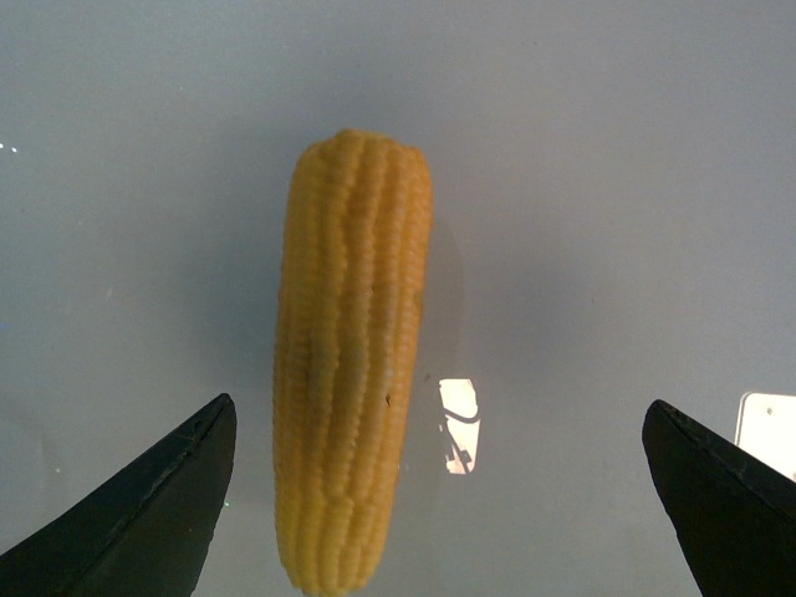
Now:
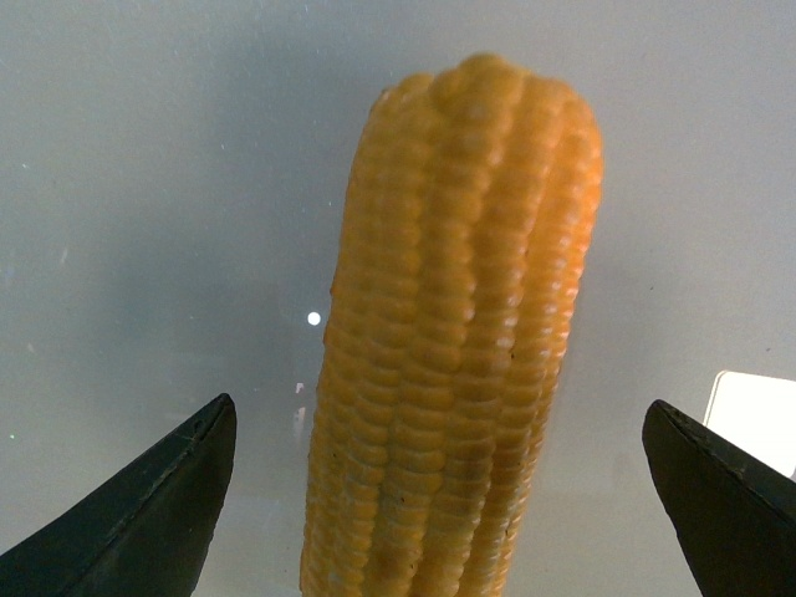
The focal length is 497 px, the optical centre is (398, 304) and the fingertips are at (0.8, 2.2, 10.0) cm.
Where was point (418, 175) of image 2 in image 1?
[314, 194]
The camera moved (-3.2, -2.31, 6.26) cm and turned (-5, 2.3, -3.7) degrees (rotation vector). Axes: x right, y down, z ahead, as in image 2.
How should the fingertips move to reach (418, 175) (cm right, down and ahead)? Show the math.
Same point in image 1: (314, 194)
Lens distortion: small
Corrected for the turn = (314, 194) rotated by (5, -2.3, 3.7) degrees = (300, 140)
Shift in x = 300 - 418 = -118 px
Pixels from centre = 300 - 398 = -98 px
Depth = (focal length · move right - pixels from centre · move ahead) / shift = (497 · (-3.2) - (-98) · 6.26) / (-118) = (-1590.4 - (-613.48)) / (-118) = -976.92 / (-118) = 8.3 cm
Right of the camera = (x - centre x) · depth / focal length = (418 - 398) · 8.3 / 497 = 0.3 cm
Down from the camera = (y - centre y) · depth / focal length = (175 - 304) · 8.3 / 497 = -2.2 cm
Offset = (right, down, depth) - fingertips = (0.3, -2.2, 8.3) - (0.8, 2.2, 10.0) = (-0.5, -4.4, -1.7) cm
Between the fingers? no
